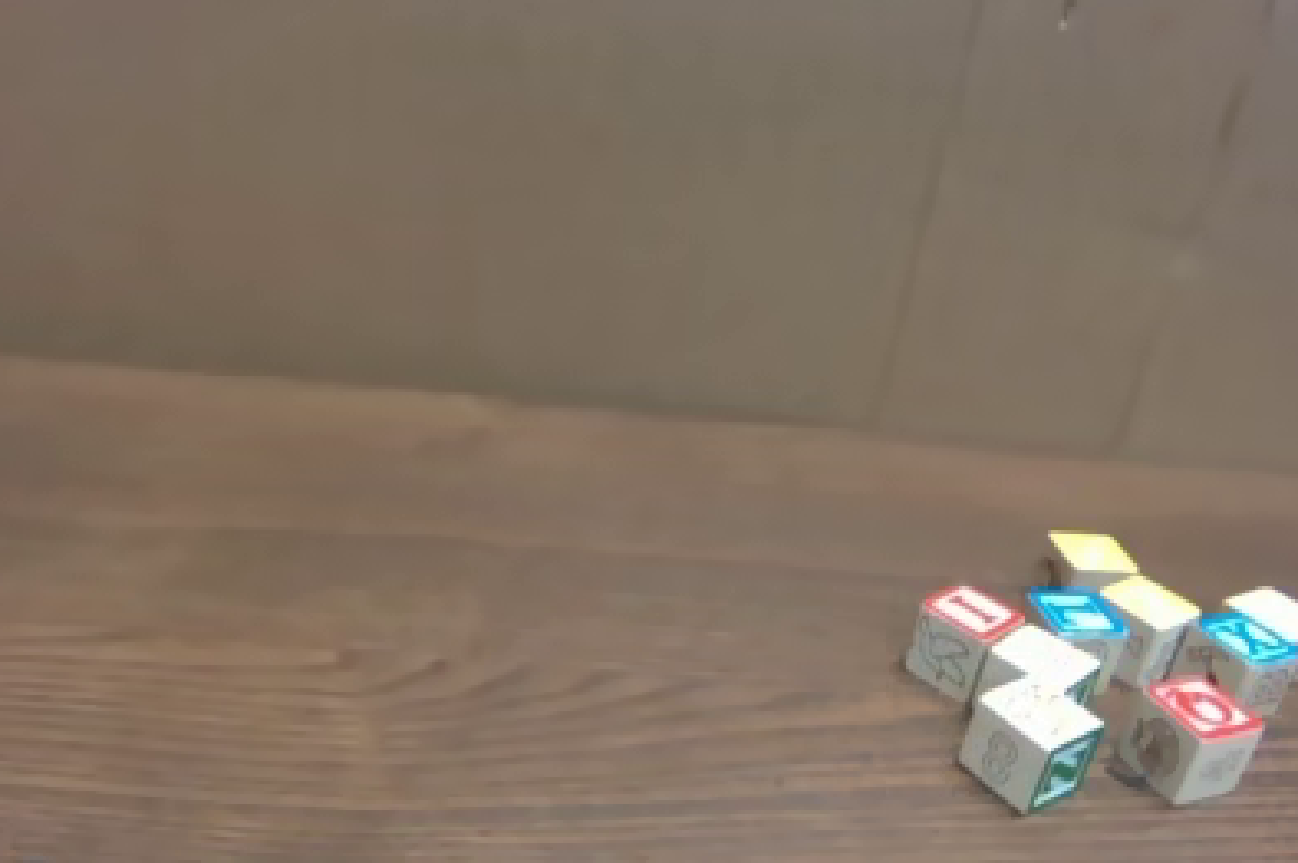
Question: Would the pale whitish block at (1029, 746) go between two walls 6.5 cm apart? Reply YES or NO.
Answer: YES.

